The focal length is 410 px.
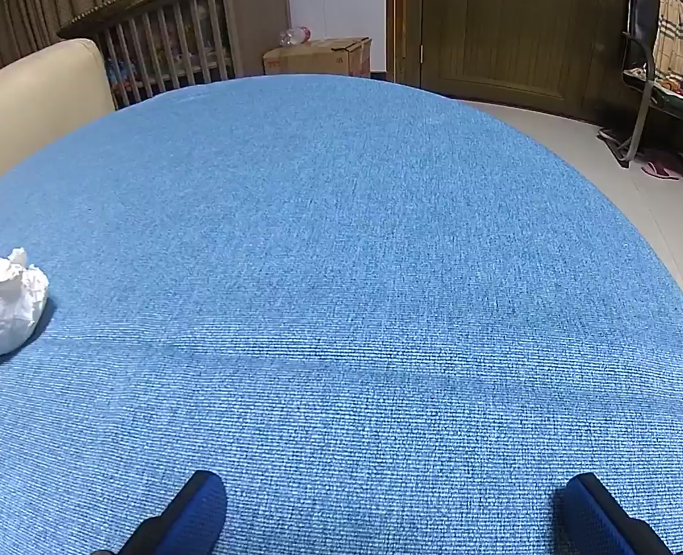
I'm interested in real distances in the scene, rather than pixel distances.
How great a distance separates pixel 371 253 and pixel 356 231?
0.76 inches

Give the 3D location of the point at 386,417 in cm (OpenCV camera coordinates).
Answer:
(1.4, 4.4, 12.3)

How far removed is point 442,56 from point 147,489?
2492 millimetres

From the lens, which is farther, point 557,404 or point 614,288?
point 614,288

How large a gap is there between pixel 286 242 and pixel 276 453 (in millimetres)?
107

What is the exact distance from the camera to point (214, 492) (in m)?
0.10

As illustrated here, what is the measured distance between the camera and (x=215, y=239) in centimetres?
20.8

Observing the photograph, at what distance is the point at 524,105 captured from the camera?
2113 millimetres

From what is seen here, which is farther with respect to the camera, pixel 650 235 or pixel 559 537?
pixel 650 235

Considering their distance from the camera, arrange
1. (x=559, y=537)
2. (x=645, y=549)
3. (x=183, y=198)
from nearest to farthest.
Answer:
(x=645, y=549)
(x=559, y=537)
(x=183, y=198)

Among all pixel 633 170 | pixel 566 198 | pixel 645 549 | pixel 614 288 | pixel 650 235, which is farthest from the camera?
pixel 633 170

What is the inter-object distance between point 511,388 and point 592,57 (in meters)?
2.52

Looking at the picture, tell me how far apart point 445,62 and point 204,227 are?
2.36m

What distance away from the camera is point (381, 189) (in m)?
0.23

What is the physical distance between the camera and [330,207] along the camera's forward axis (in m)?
0.22

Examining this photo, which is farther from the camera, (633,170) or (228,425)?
(633,170)

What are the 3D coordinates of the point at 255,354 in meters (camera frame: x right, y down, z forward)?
(-0.033, 0.028, 0.148)

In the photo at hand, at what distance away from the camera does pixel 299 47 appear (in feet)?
6.18

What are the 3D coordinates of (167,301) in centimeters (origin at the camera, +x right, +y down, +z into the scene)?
(-8.1, 0.8, 17.6)

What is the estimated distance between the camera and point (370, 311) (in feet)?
0.52

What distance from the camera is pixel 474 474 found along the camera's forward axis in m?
0.10

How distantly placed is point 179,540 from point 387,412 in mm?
76

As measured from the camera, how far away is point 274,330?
155 mm
